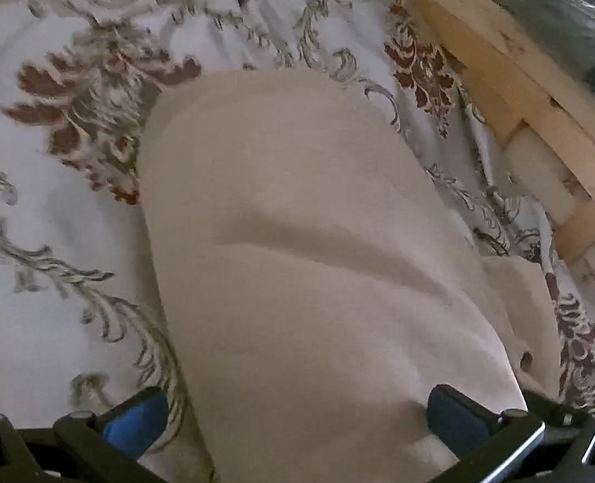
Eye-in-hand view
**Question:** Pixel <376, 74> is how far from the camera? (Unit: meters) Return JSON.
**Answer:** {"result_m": 0.405}

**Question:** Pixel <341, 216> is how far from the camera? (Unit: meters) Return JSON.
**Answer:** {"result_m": 0.189}

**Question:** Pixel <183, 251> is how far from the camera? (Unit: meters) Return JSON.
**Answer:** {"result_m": 0.185}

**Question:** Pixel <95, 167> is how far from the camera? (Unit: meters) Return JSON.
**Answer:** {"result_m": 0.235}

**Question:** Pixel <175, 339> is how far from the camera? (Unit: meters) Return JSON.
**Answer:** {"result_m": 0.169}

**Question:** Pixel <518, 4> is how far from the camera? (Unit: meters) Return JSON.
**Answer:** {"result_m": 0.430}

